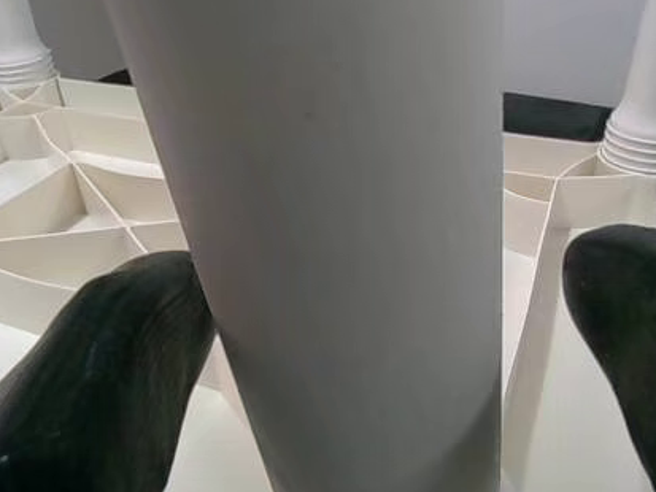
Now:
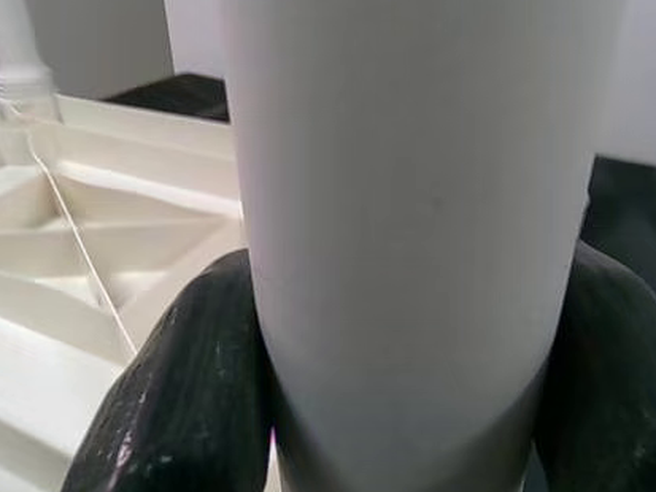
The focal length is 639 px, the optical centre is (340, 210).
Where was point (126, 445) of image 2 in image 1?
on the gripper
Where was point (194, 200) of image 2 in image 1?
hidden
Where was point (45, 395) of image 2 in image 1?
hidden
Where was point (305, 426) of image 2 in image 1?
on the gripper
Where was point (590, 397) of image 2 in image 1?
on the gripper
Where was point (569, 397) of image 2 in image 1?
on the gripper
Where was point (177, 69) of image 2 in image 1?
hidden
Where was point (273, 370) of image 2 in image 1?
on the gripper
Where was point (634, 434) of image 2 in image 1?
on the gripper
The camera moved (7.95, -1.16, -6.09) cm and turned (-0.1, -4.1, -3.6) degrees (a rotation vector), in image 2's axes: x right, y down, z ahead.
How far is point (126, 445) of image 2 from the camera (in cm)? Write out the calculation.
Match in image 1: it moves with the camera, so can't triangulate
Depth ≈ 5.7 cm
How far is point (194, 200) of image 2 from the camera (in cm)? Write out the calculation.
Match in image 1: hidden, so can't triangulate
Depth ≈ 45.4 cm
